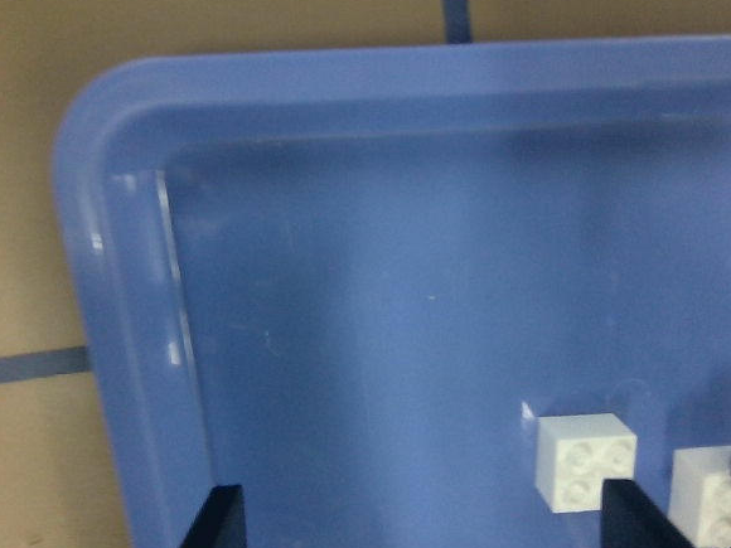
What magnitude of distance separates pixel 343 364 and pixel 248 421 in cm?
4.6

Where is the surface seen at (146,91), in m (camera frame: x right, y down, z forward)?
(-0.072, -0.060, 0.193)

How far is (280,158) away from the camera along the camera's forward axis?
0.22m

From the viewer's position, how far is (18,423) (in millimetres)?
242

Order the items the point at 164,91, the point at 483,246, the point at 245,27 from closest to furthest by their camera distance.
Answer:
1. the point at 164,91
2. the point at 245,27
3. the point at 483,246

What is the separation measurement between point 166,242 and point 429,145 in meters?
0.11

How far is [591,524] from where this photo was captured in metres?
0.27

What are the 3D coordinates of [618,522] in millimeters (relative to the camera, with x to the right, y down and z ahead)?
(58, 57, 133)

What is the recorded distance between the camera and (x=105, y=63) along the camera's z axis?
214mm

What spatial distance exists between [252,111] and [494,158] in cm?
9.2

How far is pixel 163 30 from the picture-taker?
21.3 cm

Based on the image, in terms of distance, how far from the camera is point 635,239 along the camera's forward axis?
238 mm

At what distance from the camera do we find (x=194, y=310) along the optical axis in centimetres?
23.1

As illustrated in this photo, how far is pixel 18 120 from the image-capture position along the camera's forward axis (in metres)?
0.22

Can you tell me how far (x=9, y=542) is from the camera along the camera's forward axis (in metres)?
0.25

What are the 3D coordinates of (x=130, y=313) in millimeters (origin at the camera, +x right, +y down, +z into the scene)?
(-86, 14, 216)

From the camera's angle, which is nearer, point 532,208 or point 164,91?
point 164,91

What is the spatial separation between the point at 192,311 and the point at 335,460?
88mm

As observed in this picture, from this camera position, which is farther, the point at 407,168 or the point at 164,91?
the point at 407,168

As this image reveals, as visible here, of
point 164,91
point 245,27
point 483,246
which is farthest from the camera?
point 483,246

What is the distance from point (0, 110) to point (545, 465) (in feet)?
0.84

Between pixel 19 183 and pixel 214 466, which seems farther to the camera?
pixel 214 466

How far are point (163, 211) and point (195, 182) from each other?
0.055 feet
